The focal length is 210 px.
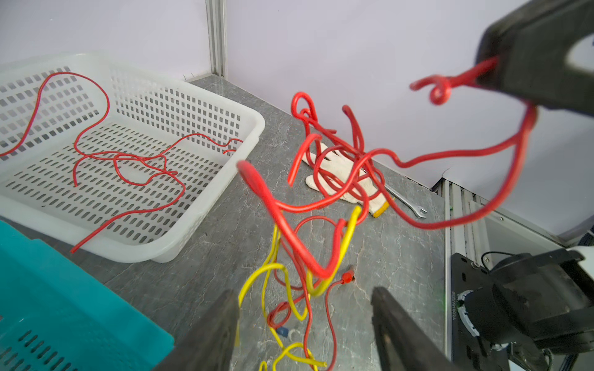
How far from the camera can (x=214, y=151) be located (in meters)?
0.39

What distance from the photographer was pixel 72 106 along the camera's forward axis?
0.35 m

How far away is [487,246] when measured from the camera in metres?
0.42

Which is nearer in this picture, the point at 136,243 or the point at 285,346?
the point at 285,346

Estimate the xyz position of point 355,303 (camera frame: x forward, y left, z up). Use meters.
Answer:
(0.290, -0.075, -0.157)

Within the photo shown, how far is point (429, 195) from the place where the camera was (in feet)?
1.58

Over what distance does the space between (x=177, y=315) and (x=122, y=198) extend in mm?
184

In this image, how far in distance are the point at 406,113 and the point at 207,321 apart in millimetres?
553

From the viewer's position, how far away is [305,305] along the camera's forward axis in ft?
0.90

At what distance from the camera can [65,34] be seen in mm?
364

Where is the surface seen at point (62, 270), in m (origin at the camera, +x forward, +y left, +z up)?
(0.154, 0.176, -0.061)

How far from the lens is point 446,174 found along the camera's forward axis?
53.8 centimetres

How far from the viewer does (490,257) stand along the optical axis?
397 millimetres

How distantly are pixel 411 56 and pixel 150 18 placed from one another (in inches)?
22.65

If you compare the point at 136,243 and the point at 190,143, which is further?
the point at 190,143

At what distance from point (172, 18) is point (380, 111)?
0.55 metres

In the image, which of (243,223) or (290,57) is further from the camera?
(290,57)
